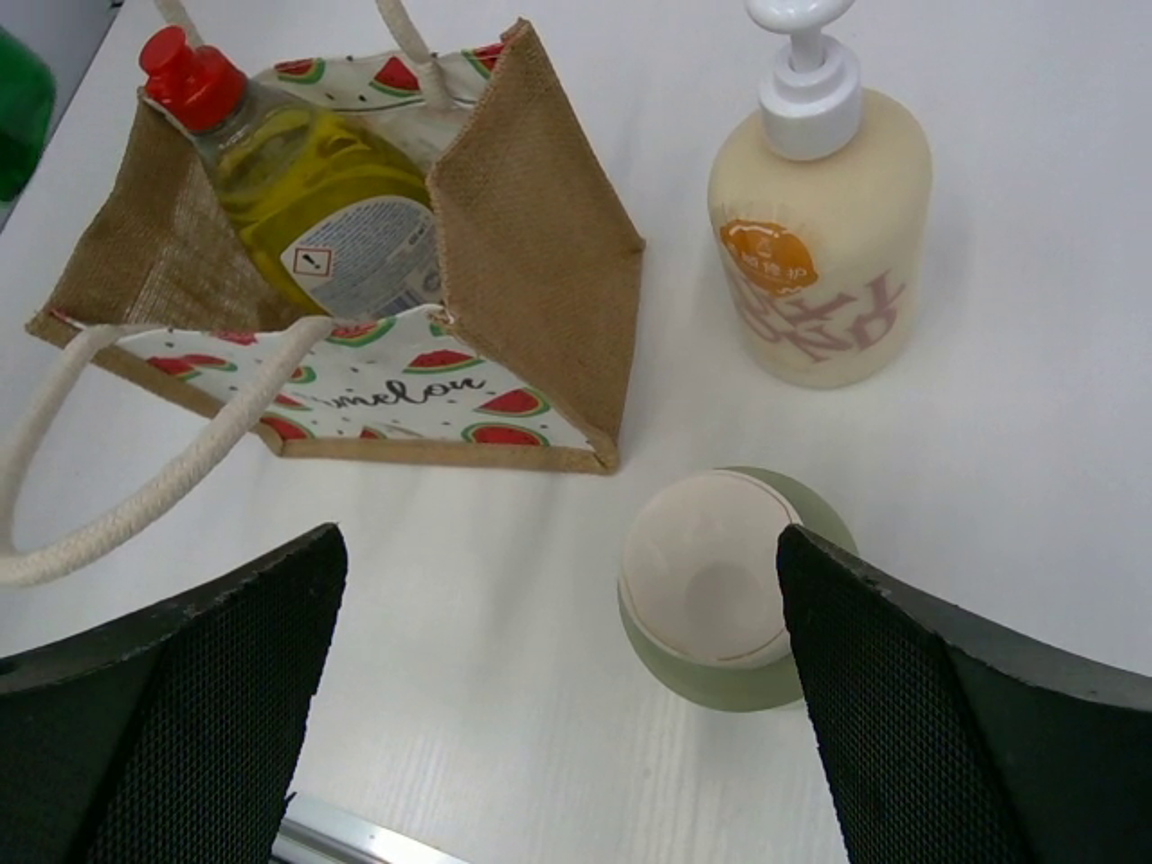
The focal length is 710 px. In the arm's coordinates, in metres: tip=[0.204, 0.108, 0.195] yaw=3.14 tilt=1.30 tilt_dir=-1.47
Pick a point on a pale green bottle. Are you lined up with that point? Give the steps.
Pale green bottle: at (720, 584)
Where the gripper would land, going straight down: (607, 569)
Gap right in the picture ≈ 0.028 m
Gap up in the picture ≈ -0.006 m
Picture right, in the arm's axes = (cos(yaw), sin(yaw)) = (cos(3.14), sin(3.14)) = (-1.000, 0.002)
Picture up, in the arm's axes = (-sin(yaw), cos(yaw)) = (-0.002, -1.000)
Move = gap right · picture right + gap up · picture up = 0.028 · (-1.000, 0.002) + (-0.006) · (-0.002, -1.000) = (-0.028, 0.006) m
Target = tip + move = (0.204, 0.108) + (-0.028, 0.006) = (0.176, 0.114) m
Distance to move = √((-0.028)² + 0.006²) = 0.029 m
Lined up (within 0.02 m)? 0.029 ≥ 0.02, so no
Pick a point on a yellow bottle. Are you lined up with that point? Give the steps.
Yellow bottle: at (333, 180)
Where the gripper would land, going straight down: (607, 569)
Gap right in the picture ≈ -0.122 m
Gap up in the picture ≈ 0.179 m
Picture right, in the arm's axes = (cos(yaw), sin(yaw)) = (cos(3.14), sin(3.14)) = (-1.000, 0.002)
Picture up, in the arm's axes = (-sin(yaw), cos(yaw)) = (-0.002, -1.000)
Move = gap right · picture right + gap up · picture up = -0.122 · (-1.000, 0.002) + 0.179 · (-0.002, -1.000) = (0.122, -0.179) m
Target = tip + move = (0.204, 0.108) + (0.122, -0.179) = (0.326, -0.071) m
Distance to move = √(0.122² + (-0.179)²) = 0.217 m
Lined up (within 0.02 m)? 0.217 ≥ 0.02, so no
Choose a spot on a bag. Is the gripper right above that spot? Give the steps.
Bag: at (542, 236)
Where the gripper would land, going straight down: (607, 569)
Gap right in the picture ≈ -0.044 m
Gap up in the picture ≈ 0.161 m
Picture right, in the arm's axes = (cos(yaw), sin(yaw)) = (cos(3.14), sin(3.14)) = (-1.000, 0.002)
Picture up, in the arm's axes = (-sin(yaw), cos(yaw)) = (-0.002, -1.000)
Move = gap right · picture right + gap up · picture up = -0.044 · (-1.000, 0.002) + 0.161 · (-0.002, -1.000) = (0.044, -0.161) m
Target = tip + move = (0.204, 0.108) + (0.044, -0.161) = (0.248, -0.053) m
Distance to move = √(0.044² + (-0.161)²) = 0.167 m
Lined up (within 0.02 m)? 0.167 ≥ 0.02, so no
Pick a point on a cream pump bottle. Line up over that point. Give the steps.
Cream pump bottle: at (819, 252)
Where the gripper would land, going straight down: (607, 569)
Gap right in the picture ≈ 0.065 m
Gap up in the picture ≈ 0.108 m
Picture right, in the arm's axes = (cos(yaw), sin(yaw)) = (cos(3.14), sin(3.14)) = (-1.000, 0.002)
Picture up, in the arm's axes = (-sin(yaw), cos(yaw)) = (-0.002, -1.000)
Move = gap right · picture right + gap up · picture up = 0.065 · (-1.000, 0.002) + 0.108 · (-0.002, -1.000) = (-0.065, -0.108) m
Target = tip + move = (0.204, 0.108) + (-0.065, -0.108) = (0.139, 0.000) m
Distance to move = √((-0.065)² + (-0.108)²) = 0.126 m
Lined up before the move (within 0.02 m)? 0.126 ≥ 0.02, so no
